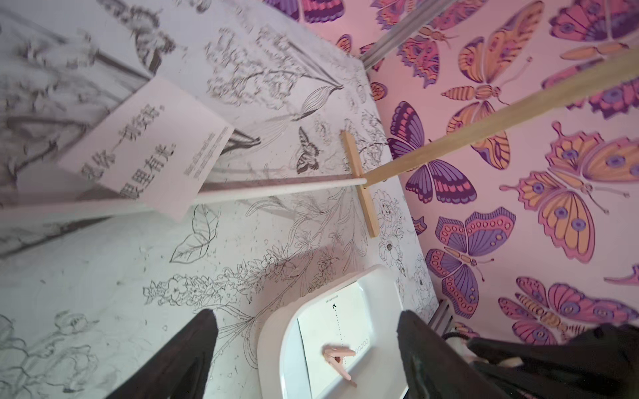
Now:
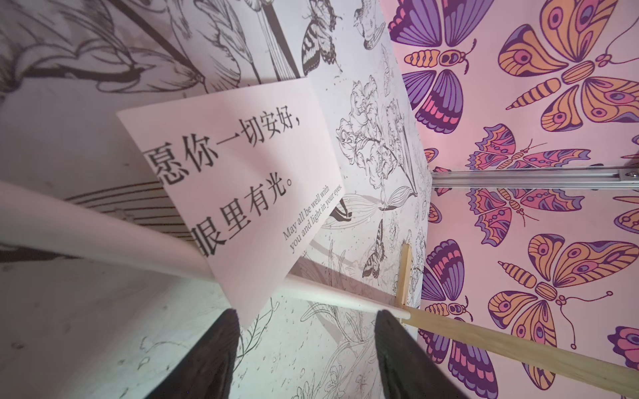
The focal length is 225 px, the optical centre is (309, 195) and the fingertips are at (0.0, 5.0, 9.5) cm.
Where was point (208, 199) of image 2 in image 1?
[122, 176]
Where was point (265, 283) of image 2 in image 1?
[182, 200]
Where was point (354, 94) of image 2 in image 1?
[210, 56]
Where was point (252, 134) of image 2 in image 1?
[130, 134]
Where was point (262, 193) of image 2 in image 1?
[155, 159]
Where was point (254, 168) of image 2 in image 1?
[142, 150]
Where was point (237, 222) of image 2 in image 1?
[145, 179]
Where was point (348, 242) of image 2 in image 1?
[267, 157]
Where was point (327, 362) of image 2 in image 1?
[288, 232]
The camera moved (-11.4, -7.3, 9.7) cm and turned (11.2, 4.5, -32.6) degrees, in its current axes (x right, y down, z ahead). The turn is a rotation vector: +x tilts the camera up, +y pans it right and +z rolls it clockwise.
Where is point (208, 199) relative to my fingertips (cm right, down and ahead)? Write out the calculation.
In image 1: (122, 176)
Lens distortion: small
With the camera's turn undone = (122, 176) rotated by (-11.2, -4.5, 32.6) degrees = (129, 113)
Parallax in y = 113 - 199 = -86 px
Pixels from centre = 113 - 195 = -82 px
Depth = (focal length * move down - pixels from centre * move ahead) / parallax = (225 * (-7.3) - (-82) * 9.7) / (-86) = (-1642.5 - (-795.4)) / (-86) = -847.1 / (-86) = 9.8 cm
Right of the camera = (x - centre x) * depth / focal length = (208 - 309) * 9.8 / 225 = -4.4 cm
Down from the camera = (y - centre y) * depth / focal length = (199 - 195) * 9.8 / 225 = 0.2 cm
Offset = (right, down, depth) - fingertips = (-4.4, 0.2, 9.8) - (0.0, 5.0, 9.5) = (-4.4, -4.8, 0.3) cm
Would the fingertips close on that exact spot? no
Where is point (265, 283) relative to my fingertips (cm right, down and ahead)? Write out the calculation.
In image 1: (182, 200)
Lens distortion: small
With the camera's turn undone = (182, 200) rotated by (-11.2, -4.5, 32.6) degrees = (166, 166)
Parallax in y = 166 - 283 = -117 px
Pixels from centre = 166 - 195 = -29 px
Depth = (focal length * move down - pixels from centre * move ahead) / parallax = (225 * (-7.3) - (-29) * 9.7) / (-117) = (-1642.5 - (-281.3)) / (-117) = -1361.2 / (-117) = 11.6 cm
Right of the camera: about -2.3 cm
Down from the camera: about 4.3 cm
Offset = (right, down, depth) - fingertips = (-2.3, 4.3, 11.6) - (0.0, 5.0, 9.5) = (-2.3, -0.7, 2.1) cm
Would the fingertips close on that exact spot? no
